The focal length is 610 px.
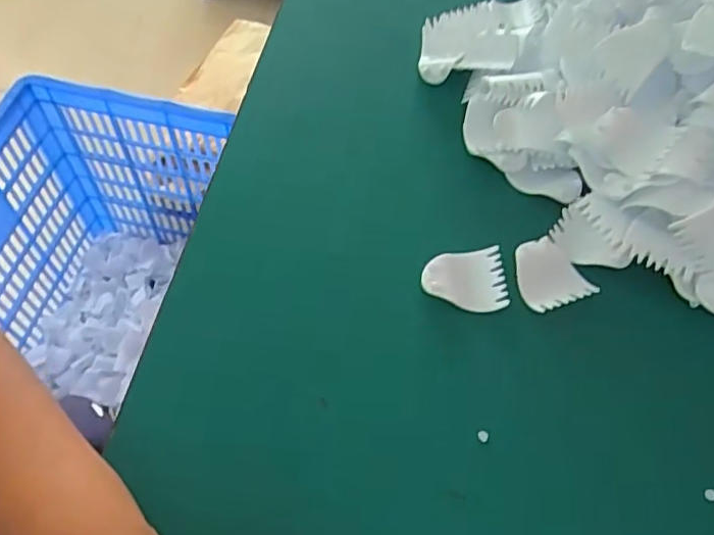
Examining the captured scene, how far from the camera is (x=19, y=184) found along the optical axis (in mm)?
915

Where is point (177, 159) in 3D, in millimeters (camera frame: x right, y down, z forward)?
(-289, -174, 974)

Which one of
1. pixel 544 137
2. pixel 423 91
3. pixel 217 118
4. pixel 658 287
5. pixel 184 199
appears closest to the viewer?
pixel 658 287

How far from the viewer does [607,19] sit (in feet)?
1.33

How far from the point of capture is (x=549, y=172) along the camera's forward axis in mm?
409

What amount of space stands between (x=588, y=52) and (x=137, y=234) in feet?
3.15

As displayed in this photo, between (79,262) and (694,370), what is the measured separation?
1043 mm

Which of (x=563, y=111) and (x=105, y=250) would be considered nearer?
(x=563, y=111)

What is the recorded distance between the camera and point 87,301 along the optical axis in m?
1.09

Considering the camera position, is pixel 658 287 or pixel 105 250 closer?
pixel 658 287

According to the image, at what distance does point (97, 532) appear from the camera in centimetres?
23.9

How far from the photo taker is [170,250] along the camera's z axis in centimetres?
115.3

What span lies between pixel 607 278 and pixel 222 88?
113.2 centimetres

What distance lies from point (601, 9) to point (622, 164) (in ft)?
0.37

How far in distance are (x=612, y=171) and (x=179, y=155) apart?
74.3 centimetres

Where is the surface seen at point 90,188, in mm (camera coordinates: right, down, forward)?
(-479, -142, 1075)

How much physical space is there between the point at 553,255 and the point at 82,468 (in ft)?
0.93

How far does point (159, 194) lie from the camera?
1061 millimetres

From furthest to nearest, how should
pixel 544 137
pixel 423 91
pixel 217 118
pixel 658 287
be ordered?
pixel 217 118
pixel 423 91
pixel 544 137
pixel 658 287

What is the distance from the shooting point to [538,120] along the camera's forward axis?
0.40 meters

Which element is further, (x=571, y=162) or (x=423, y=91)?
(x=423, y=91)

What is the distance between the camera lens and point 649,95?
38.9 cm

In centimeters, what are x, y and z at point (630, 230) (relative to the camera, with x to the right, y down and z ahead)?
(16.1, -2.2, 36.8)
